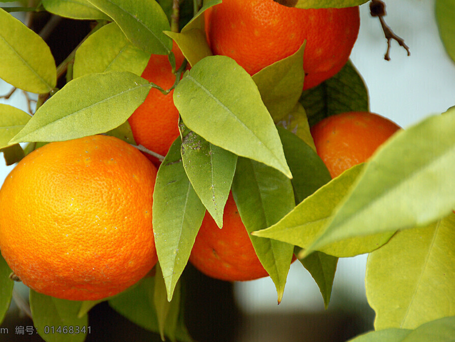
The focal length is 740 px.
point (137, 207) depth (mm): 329
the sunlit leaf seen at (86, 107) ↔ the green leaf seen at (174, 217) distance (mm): 60
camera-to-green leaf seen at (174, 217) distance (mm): 314
